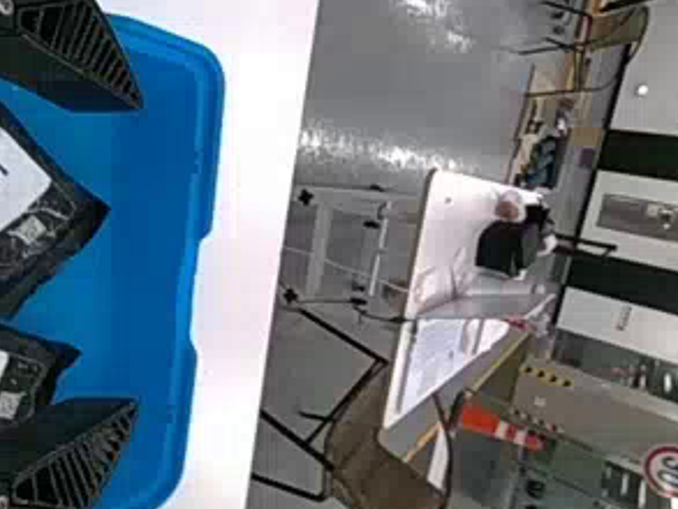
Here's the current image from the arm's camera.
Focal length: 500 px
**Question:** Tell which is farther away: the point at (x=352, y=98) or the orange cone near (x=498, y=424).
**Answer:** orange cone near (x=498, y=424)

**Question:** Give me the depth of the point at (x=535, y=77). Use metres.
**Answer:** 4.21

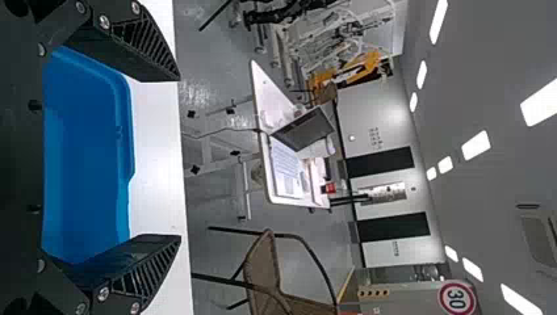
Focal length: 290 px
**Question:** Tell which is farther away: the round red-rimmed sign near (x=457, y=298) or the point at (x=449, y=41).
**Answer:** point at (x=449, y=41)

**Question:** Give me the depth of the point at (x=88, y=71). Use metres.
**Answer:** 0.29

